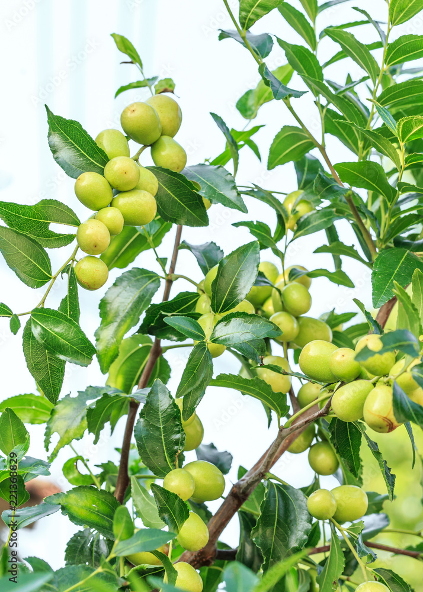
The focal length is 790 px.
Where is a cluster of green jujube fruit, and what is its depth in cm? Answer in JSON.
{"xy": [126, 181], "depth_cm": 46.3}
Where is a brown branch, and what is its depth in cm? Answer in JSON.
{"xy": [143, 383], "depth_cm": 54.7}
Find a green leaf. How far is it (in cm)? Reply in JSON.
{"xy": [122, 311], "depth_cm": 52.5}
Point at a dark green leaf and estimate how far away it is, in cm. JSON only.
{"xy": [74, 147], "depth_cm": 47.2}
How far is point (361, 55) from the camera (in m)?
0.557
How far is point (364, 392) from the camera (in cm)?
41.1
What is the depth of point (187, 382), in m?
0.445
